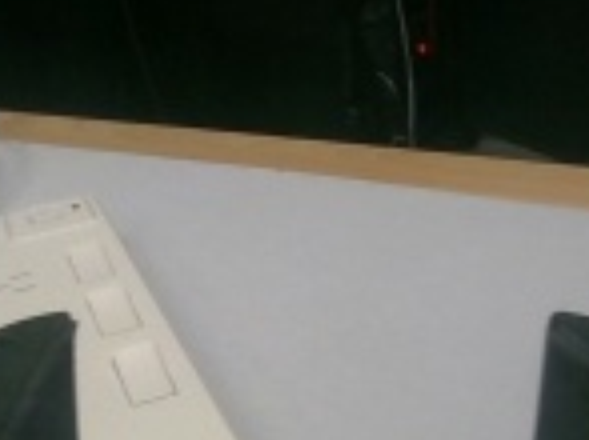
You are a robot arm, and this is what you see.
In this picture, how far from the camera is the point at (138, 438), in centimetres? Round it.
23
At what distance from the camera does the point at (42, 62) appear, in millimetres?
1507
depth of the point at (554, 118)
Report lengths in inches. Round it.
80
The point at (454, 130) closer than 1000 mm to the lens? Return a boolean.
false
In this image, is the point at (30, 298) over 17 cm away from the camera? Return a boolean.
true
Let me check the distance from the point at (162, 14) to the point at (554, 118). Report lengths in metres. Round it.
0.91
